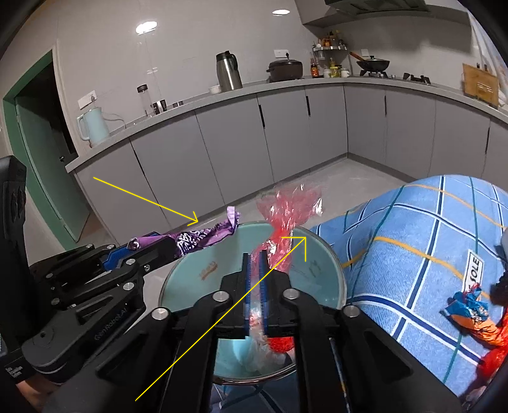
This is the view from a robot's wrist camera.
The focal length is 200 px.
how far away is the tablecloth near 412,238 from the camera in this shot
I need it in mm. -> 170
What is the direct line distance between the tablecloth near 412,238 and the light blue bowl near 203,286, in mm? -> 305
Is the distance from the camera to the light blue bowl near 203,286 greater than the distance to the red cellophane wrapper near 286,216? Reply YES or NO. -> YES.
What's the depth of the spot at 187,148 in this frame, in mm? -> 1033
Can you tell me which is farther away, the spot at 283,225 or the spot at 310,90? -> spot at 310,90
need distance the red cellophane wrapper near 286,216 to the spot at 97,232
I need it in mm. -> 2052
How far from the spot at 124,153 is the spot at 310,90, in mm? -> 1285
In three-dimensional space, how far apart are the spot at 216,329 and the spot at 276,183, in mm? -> 1413
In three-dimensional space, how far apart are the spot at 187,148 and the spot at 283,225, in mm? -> 1011
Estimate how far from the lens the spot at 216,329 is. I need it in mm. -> 64
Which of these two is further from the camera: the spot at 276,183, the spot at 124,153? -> spot at 276,183
